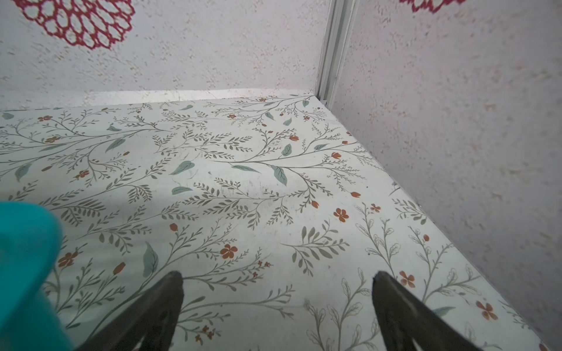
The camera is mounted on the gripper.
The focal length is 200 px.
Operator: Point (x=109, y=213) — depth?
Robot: 8.2 inches
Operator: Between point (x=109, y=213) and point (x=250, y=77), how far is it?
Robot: 14.5 inches
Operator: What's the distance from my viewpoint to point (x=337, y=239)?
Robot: 8.1 inches
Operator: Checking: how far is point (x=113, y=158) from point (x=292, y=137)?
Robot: 10.3 inches
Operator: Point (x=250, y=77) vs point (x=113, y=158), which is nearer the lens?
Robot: point (x=113, y=158)
